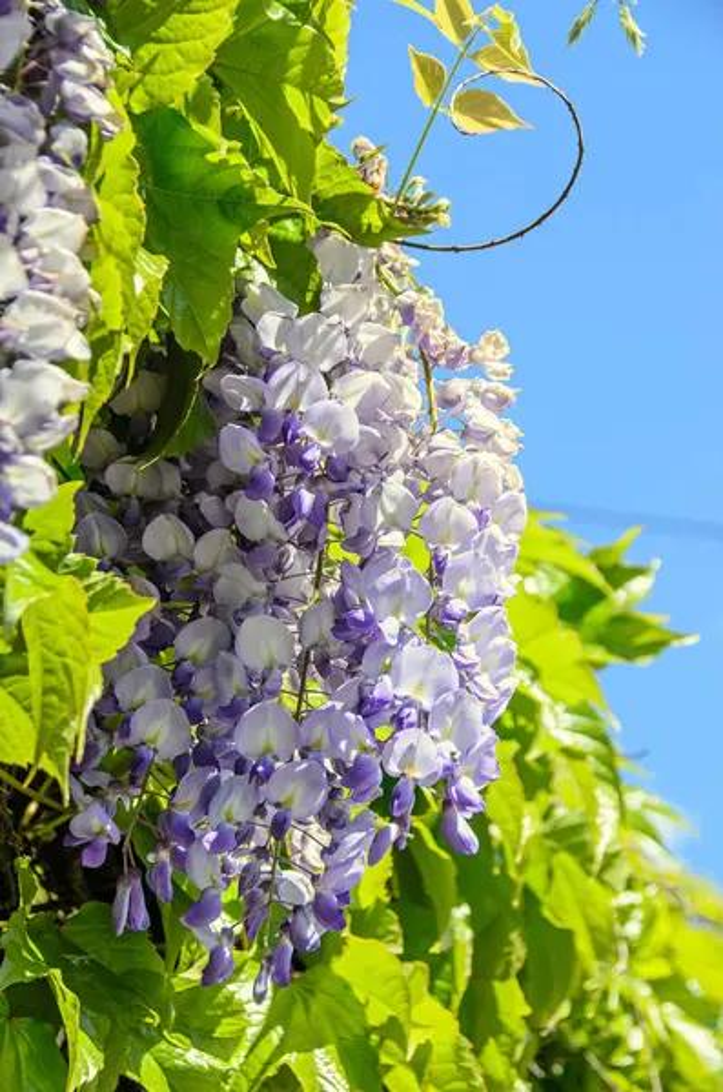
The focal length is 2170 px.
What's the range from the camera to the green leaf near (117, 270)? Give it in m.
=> Roughly 0.648 metres.
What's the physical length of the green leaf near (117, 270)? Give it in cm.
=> Estimated 10.7 centimetres.
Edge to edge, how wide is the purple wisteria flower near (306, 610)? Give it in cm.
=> About 15.4 centimetres, judging by the image.
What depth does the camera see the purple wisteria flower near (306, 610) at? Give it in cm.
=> Estimated at 74.7 centimetres.
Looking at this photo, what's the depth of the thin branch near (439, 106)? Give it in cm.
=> Roughly 83.0 centimetres.
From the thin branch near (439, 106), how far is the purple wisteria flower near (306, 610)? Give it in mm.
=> Looks like 214 millimetres.
